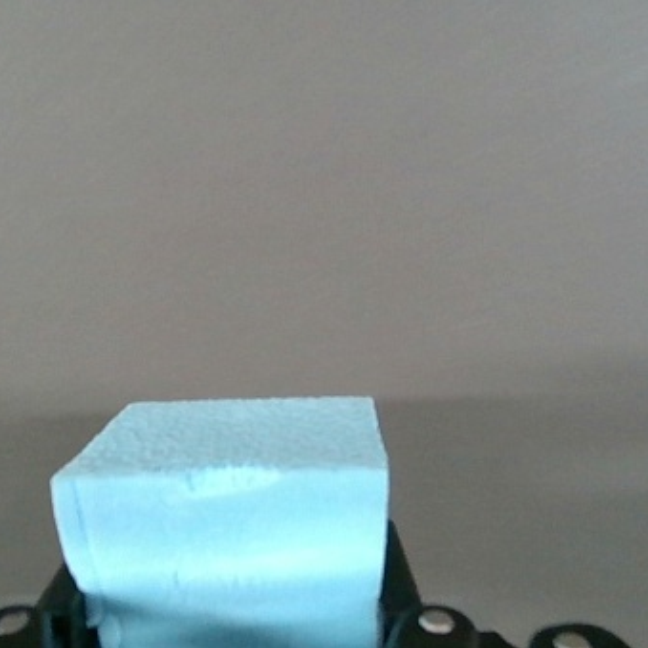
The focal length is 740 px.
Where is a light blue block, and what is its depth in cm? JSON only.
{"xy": [220, 522], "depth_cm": 13.1}
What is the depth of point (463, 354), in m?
0.268
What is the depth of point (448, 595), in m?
0.278
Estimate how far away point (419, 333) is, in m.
0.267
